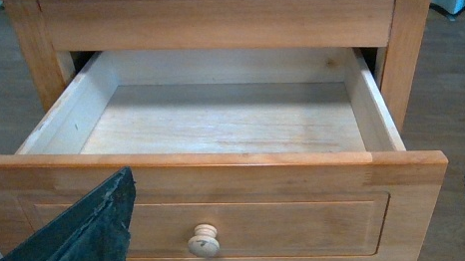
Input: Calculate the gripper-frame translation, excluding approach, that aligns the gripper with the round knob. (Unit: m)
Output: left: 0.05, down: 0.19
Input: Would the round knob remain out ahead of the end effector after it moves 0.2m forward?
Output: no
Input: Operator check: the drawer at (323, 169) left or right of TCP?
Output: right
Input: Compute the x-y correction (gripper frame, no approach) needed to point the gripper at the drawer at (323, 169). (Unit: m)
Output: right: 0.04, down: 0.13
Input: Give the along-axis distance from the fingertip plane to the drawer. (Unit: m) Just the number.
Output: 0.15
